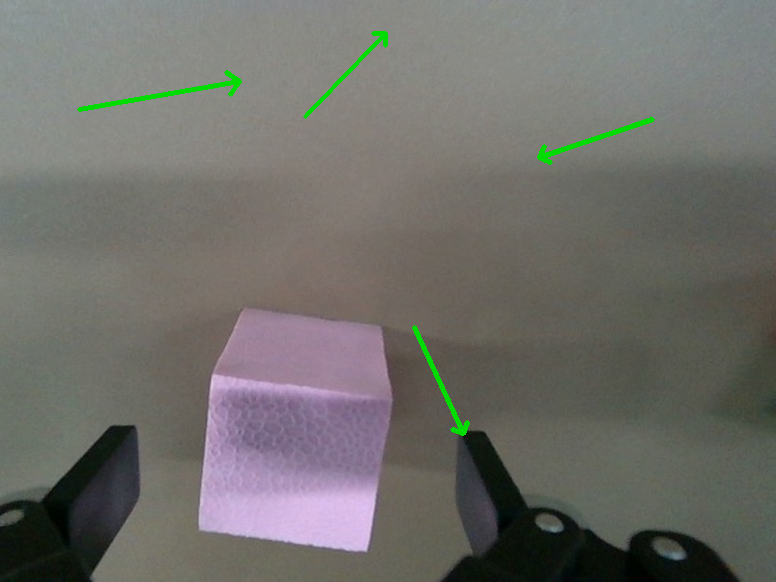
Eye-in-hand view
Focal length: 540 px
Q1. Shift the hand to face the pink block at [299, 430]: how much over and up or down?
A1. right 0.0 cm; up 0.8 cm

